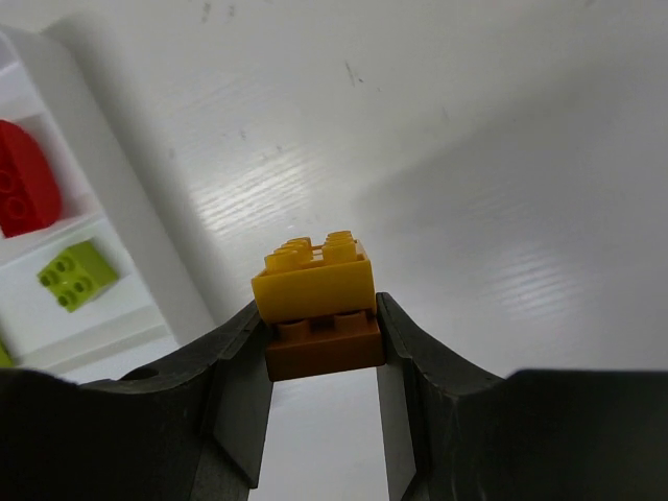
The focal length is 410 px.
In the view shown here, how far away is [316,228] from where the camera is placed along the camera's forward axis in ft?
0.803

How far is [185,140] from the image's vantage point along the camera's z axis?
24.0cm

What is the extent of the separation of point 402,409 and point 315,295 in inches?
1.77

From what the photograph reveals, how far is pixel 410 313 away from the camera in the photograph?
251 millimetres

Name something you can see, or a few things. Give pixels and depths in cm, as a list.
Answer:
- orange-brown plastic brick [324,347]: 10.9 cm

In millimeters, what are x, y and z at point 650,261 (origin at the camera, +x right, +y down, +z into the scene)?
(171, 8, 225)

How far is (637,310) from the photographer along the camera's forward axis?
23.3 cm

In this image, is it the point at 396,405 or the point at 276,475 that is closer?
the point at 396,405

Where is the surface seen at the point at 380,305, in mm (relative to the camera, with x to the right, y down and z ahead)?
(11, 18, 127)

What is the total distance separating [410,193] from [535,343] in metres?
0.120

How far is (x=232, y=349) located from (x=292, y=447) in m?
0.235

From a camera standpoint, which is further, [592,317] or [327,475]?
[327,475]

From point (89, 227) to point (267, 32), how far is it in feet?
0.540

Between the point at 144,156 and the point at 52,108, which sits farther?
the point at 144,156

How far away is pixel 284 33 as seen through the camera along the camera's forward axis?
0.217m

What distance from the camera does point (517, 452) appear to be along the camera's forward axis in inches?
1.33

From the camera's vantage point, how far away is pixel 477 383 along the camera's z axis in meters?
0.069

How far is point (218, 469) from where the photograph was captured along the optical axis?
0.252 ft
